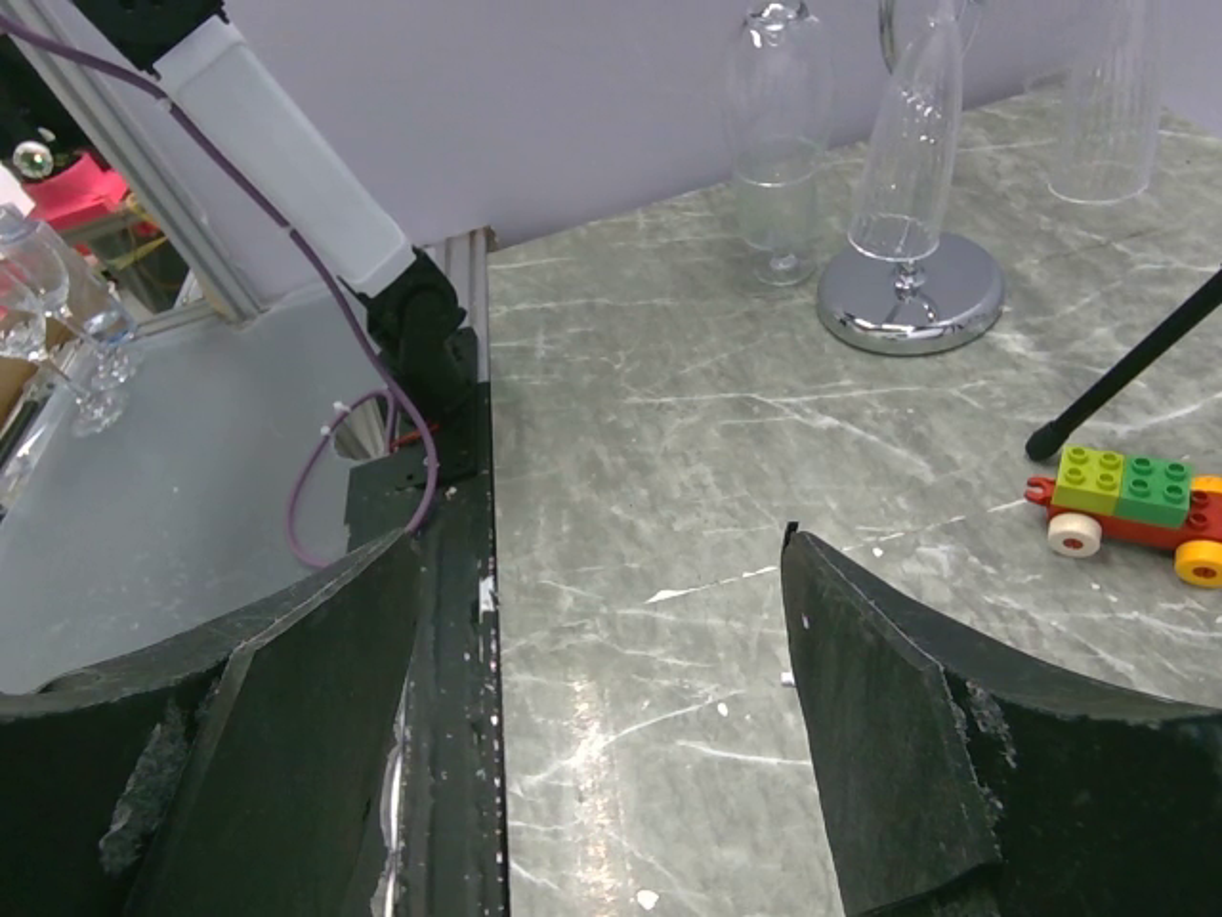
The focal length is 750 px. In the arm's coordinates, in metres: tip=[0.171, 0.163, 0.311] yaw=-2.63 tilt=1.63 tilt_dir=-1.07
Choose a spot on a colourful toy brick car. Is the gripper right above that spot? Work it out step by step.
Colourful toy brick car: pixel (1148, 501)
Spot straight below the gripper: (750, 910)
Offset right in the image ≈ 0.240 m
Offset up in the image ≈ 0.174 m
Image right, in the arm's axes = (cos(yaw), sin(yaw)) = (cos(-2.63), sin(-2.63)) = (-0.872, -0.490)
Image up, in the arm's axes = (-sin(yaw), cos(yaw)) = (0.490, -0.872)
Move = offset right * image right + offset up * image up = 0.240 * (-0.872, -0.490) + 0.174 * (0.490, -0.872) = (-0.124, -0.269) m
New position = tip + move = (0.171, 0.163) + (-0.124, -0.269) = (0.047, -0.106) m
Length of the move = sqrt((-0.124)^2 + (-0.269)^2) = 0.296 m
Lined up (within 0.02 m)? 0.296 >= 0.02, so no
